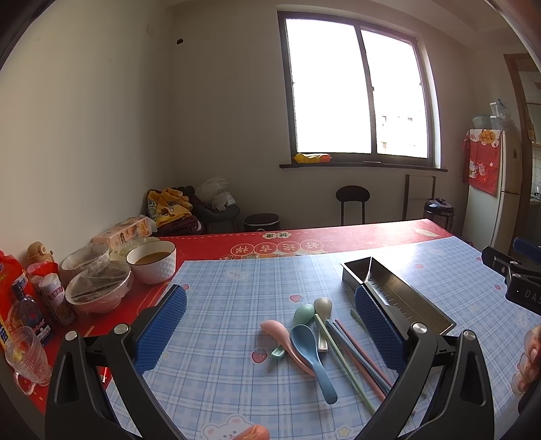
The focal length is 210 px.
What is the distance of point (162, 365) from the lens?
9.82 inches

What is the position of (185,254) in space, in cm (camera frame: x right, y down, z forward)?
(-27.5, 9.6, 64.4)

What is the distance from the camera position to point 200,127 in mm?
1304

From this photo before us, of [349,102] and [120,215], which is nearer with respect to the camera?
[120,215]

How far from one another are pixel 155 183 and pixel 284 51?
1315mm

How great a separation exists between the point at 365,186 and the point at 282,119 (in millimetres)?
783

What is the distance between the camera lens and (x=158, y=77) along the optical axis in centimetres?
99.7

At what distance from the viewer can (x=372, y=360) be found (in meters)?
0.236

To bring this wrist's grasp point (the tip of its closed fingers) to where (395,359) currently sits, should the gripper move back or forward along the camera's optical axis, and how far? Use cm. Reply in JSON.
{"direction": "back", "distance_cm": 7.2}

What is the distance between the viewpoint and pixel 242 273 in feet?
1.713

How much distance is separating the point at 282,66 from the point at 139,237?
142.2 cm

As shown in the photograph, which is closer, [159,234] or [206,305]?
[206,305]

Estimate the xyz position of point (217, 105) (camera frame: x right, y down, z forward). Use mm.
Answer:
(-361, -838, 1263)

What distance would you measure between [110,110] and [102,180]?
33.5 cm

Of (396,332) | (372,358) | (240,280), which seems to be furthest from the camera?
(240,280)

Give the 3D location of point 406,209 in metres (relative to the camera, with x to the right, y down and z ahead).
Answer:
(1.171, -0.130, 1.486)

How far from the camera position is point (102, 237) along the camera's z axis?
0.592 m

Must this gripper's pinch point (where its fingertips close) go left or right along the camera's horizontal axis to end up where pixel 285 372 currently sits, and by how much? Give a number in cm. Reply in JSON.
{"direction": "right", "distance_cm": 2.4}

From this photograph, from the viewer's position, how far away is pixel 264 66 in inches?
46.44

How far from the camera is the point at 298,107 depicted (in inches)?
54.46

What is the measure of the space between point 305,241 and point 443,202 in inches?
51.13

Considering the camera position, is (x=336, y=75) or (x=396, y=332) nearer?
(x=396, y=332)

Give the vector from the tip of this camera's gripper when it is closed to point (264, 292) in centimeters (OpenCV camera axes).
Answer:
(-0.9, 11.4, 30.9)

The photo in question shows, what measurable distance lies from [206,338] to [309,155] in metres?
1.345

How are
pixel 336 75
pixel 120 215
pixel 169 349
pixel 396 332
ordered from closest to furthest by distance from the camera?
pixel 396 332
pixel 169 349
pixel 120 215
pixel 336 75

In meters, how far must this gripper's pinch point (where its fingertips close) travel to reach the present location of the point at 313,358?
0.209

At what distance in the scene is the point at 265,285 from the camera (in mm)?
468
